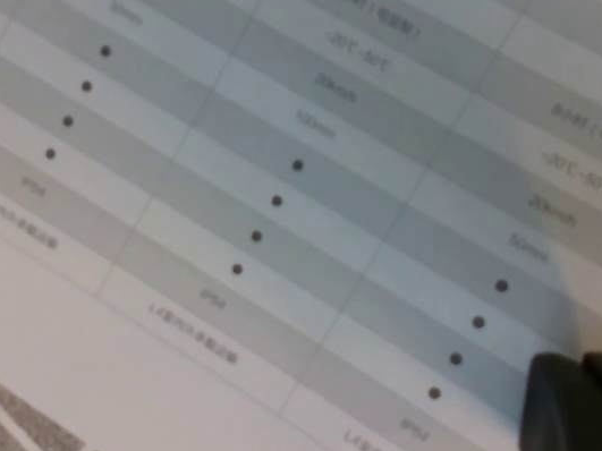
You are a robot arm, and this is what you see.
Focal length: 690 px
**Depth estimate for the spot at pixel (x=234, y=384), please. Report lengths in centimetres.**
The spot at pixel (x=234, y=384) sits about 13.4 centimetres away.

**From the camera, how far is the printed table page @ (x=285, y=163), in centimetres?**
Close to 13.1 centimetres.

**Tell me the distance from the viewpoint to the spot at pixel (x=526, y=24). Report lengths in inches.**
The spot at pixel (x=526, y=24) sits about 4.9 inches away.

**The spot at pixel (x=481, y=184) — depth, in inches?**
I'd estimate 4.9 inches.

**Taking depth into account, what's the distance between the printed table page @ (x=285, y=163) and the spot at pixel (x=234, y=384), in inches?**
They're about 1.7 inches apart.

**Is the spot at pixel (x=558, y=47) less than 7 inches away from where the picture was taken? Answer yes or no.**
yes

